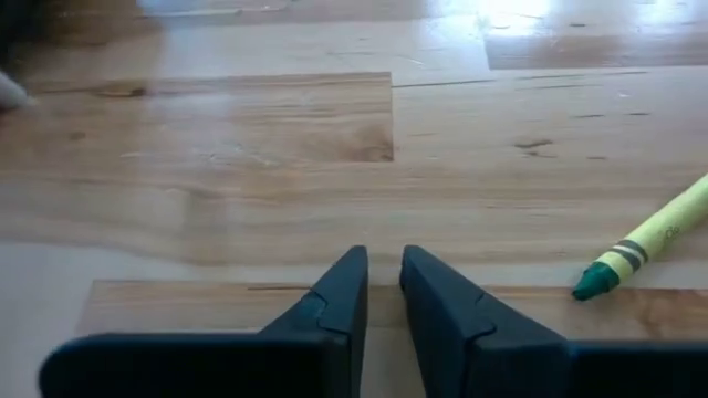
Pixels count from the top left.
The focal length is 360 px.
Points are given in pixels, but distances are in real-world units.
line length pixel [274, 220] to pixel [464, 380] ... 2.9 inches
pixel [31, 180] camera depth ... 4.8 inches
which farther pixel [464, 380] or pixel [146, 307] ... pixel [146, 307]
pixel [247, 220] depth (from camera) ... 4.5 inches
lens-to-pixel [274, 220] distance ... 4.4 inches
